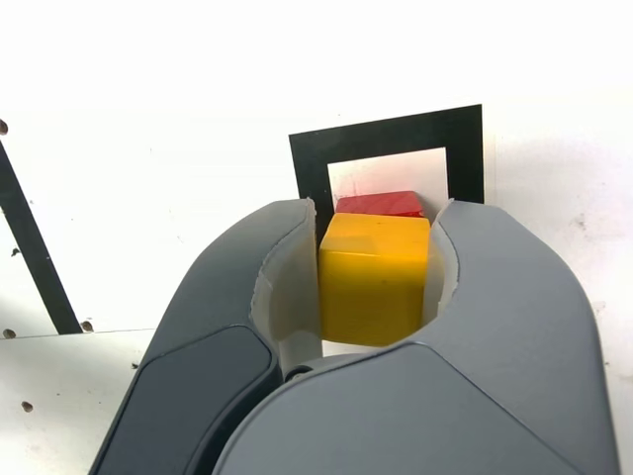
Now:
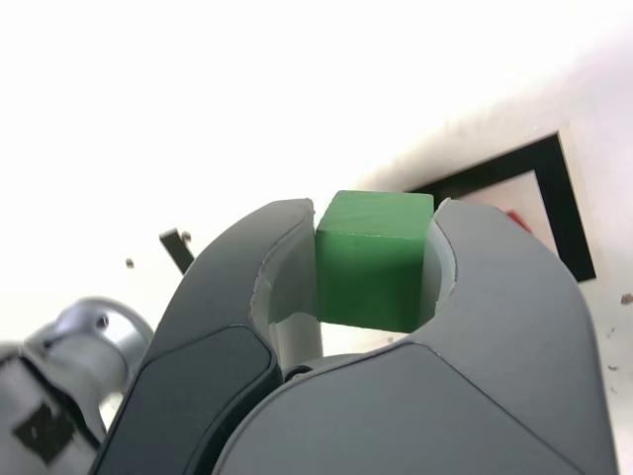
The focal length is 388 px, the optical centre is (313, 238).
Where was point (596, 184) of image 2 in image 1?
[510, 181]
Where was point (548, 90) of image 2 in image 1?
[482, 46]
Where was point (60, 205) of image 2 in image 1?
out of view
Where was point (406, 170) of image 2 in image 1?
[298, 105]
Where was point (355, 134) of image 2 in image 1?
[245, 39]
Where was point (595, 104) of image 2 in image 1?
[529, 80]
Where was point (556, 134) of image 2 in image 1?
[479, 105]
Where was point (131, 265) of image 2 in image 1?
out of view
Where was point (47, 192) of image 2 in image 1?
out of view
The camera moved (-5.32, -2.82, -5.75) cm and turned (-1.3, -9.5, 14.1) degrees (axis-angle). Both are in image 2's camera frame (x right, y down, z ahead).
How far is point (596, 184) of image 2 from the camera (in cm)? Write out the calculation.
Same point in image 1: (510, 181)
Lens distortion: small
With the camera's turn undone = (510, 181) rotated by (1.3, 9.5, -14.1) degrees = (576, 106)
Parallax in y = 106 - 184 = -78 px
Pixels from centre = 106 - 238 = -132 px
Depth = (focal length × move down - pixels from centre × move ahead) / parallax = (388 × (-2.82) - (-132) × (-5.75)) / (-78) = (-1094.16 - 759) / (-78) = -1853.16 / (-78) = 23.8 cm
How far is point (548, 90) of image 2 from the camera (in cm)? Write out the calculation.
Same point in image 1: (482, 46)
Lens distortion: small
With the camera's turn undone = (482, 46) rotated by (1.3, 9.5, -14.1) degrees = (507, -29)
Parallax in y = -29 - 90 = -119 px
Pixels from centre = -29 - 238 = -267 px
Depth = (focal length × move down - pixels from centre × move ahead) / parallax = (388 × (-2.82) - (-267) × (-5.75)) / (-119) = (-1094.16 - 1535.25) / (-119) = -2629.41 / (-119) = 22.1 cm
